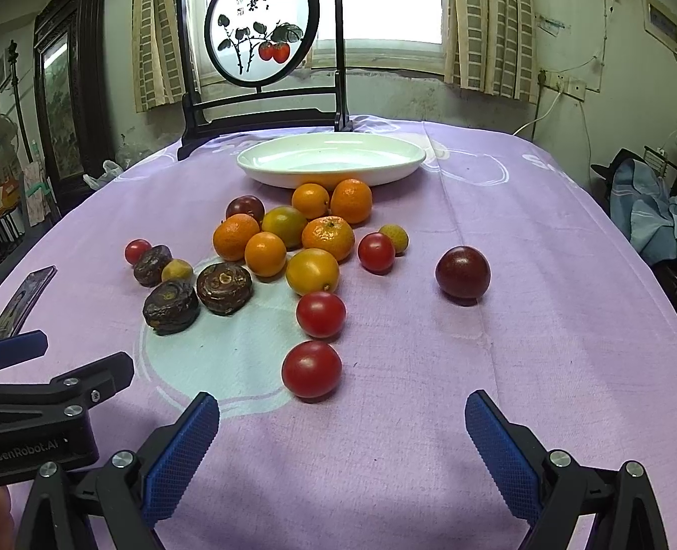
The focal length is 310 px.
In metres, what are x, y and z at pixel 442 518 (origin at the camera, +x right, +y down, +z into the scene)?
(0.049, 0.112, 0.104)

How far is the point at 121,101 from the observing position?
1.142 meters

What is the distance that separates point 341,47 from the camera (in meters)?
0.460

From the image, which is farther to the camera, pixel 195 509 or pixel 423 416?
pixel 423 416

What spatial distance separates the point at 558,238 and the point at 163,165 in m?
0.689

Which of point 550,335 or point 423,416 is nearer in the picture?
point 423,416

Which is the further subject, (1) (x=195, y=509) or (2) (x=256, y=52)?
(2) (x=256, y=52)

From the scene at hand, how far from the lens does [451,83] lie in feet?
3.101

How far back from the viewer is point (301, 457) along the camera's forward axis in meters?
0.135

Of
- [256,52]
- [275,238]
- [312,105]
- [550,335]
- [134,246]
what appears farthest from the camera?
[312,105]

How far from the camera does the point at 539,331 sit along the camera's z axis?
188 mm

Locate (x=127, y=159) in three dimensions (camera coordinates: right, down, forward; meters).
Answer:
(-1.133, -0.657, 1.299)

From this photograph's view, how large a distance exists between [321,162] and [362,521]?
1.448 feet

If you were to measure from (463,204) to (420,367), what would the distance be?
231 millimetres

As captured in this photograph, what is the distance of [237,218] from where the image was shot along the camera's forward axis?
256 millimetres

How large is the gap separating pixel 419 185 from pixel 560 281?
0.697 ft

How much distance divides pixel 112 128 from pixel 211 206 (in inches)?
63.08

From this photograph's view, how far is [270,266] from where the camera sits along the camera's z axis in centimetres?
23.5

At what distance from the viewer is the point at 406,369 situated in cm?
17.5

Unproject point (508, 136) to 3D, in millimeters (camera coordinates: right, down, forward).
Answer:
(387, -332, 585)

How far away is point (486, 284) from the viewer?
0.669 feet

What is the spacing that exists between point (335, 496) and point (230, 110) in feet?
4.681

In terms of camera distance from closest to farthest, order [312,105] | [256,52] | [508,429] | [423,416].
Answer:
[508,429] → [423,416] → [256,52] → [312,105]
